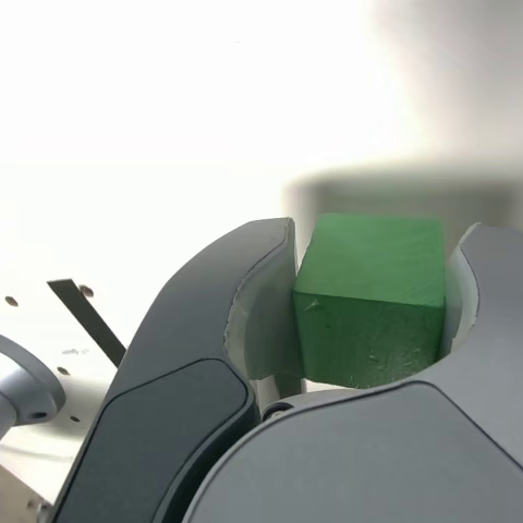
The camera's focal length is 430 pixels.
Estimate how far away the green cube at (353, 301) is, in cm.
10.5
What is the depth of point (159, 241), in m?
0.201
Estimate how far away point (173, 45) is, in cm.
14.3
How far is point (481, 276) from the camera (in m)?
0.082
